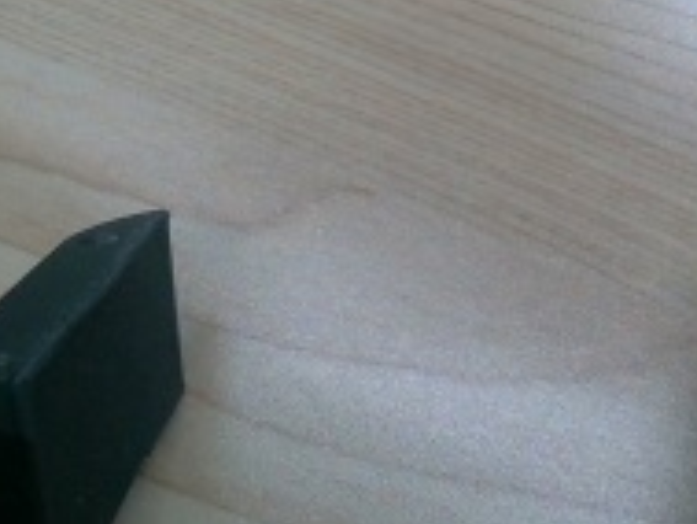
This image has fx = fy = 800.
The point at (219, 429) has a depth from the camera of 11 cm.
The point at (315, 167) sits 12 cm from the camera.
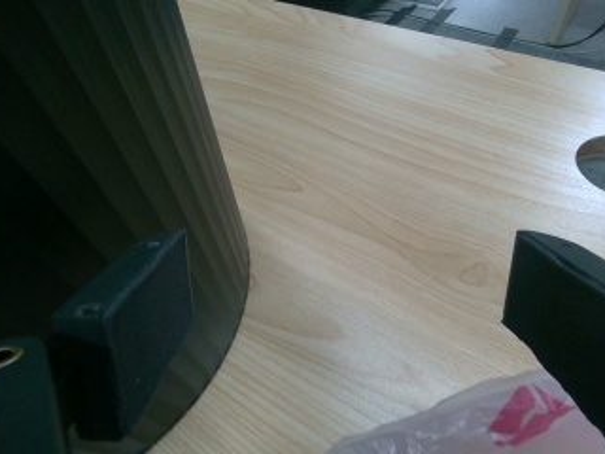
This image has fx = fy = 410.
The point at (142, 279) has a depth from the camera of 7 cm.
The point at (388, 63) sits 31 cm from the camera.
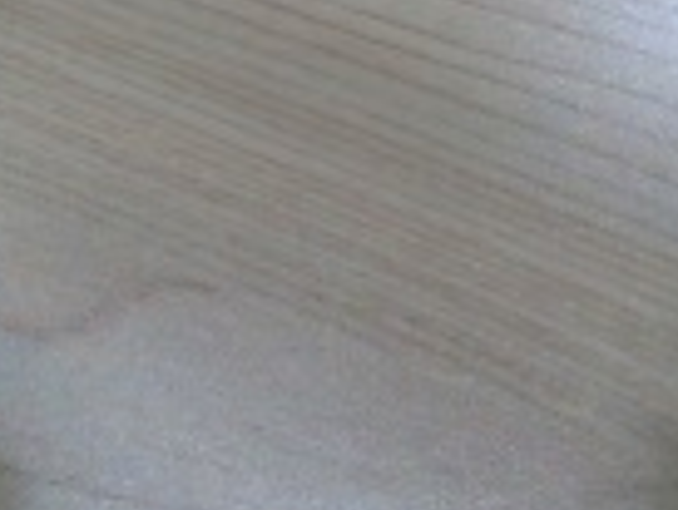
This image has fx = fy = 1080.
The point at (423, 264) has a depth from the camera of 12 cm.
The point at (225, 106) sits 13 cm from the camera.
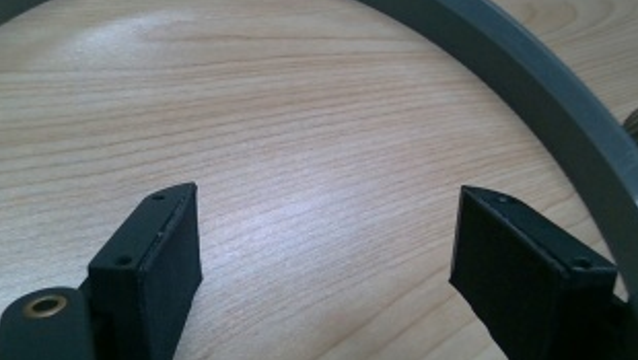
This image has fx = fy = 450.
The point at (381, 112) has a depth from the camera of 16 cm.
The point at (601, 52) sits 26 cm from the camera.
